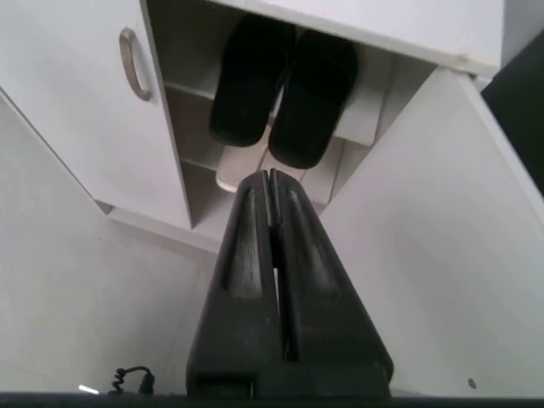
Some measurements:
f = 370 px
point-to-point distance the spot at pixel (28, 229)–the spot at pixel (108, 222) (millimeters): 240
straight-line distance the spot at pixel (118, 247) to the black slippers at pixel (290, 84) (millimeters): 760
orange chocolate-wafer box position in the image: not visible
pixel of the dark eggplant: no dark eggplant in this image
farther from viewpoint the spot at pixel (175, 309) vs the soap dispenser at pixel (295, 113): soap dispenser not found
